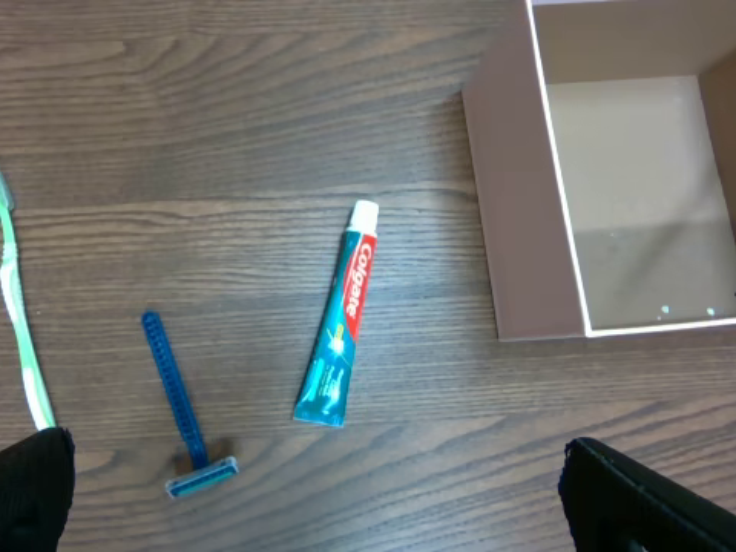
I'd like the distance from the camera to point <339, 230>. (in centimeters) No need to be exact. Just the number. 34
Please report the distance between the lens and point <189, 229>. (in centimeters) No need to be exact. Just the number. 33
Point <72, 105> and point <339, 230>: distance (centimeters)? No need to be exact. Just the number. 21
